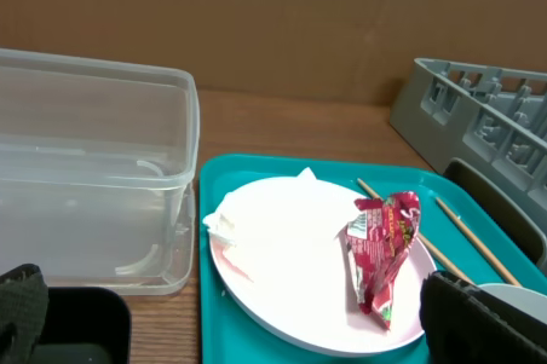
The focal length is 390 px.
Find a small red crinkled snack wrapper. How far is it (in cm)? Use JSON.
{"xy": [381, 232], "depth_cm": 33.7}
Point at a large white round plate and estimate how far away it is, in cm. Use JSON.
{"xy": [303, 307], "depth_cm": 28.7}
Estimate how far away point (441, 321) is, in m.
0.09
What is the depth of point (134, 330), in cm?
25.7
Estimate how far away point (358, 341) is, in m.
0.27
